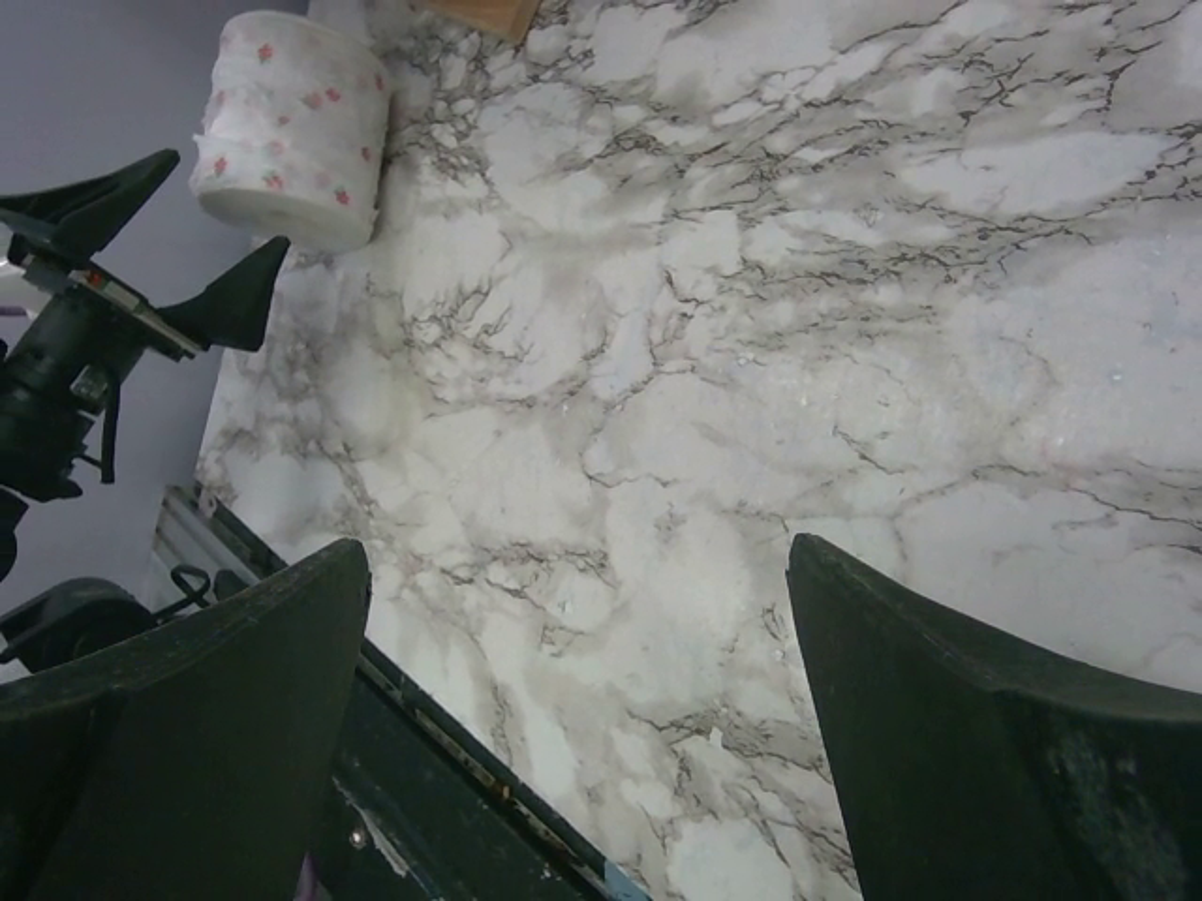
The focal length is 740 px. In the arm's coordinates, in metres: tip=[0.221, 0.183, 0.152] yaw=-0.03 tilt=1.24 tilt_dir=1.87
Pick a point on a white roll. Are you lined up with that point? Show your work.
White roll: at (290, 145)
Going straight down, the gripper lands at: (869, 582)
Offset right in the picture ≈ -0.308 m
Offset up in the picture ≈ 0.283 m
Picture right, in the arm's axes = (cos(yaw), sin(yaw)) = (cos(-0.03), sin(-0.03)) = (1.000, -0.030)
Picture up, in the arm's axes = (-sin(yaw), cos(yaw)) = (0.030, 1.000)
Move = offset right × picture right + offset up × picture up = -0.308 × (1.000, -0.030) + 0.283 × (0.030, 1.000) = (-0.300, 0.292) m
Target = tip + move = (0.221, 0.183) + (-0.300, 0.292) = (-0.079, 0.475) m
Distance to move = √((-0.300)² + 0.292²) = 0.419 m
Lined up (within 0.02 m)? 0.419 ≥ 0.02, so no
